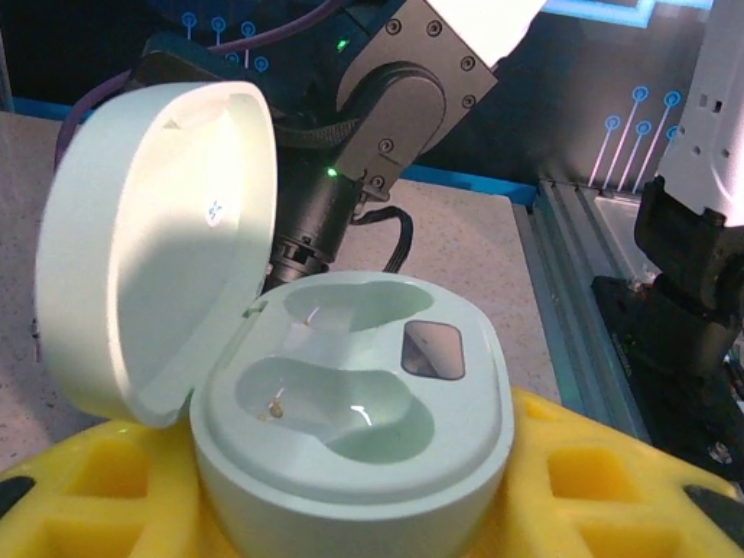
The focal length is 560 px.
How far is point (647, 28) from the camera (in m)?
0.607
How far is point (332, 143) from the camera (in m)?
0.242
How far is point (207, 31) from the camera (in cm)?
67.7
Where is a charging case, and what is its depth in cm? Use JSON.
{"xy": [344, 396], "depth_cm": 6.9}
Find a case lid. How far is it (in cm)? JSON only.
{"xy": [155, 237], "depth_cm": 7.7}
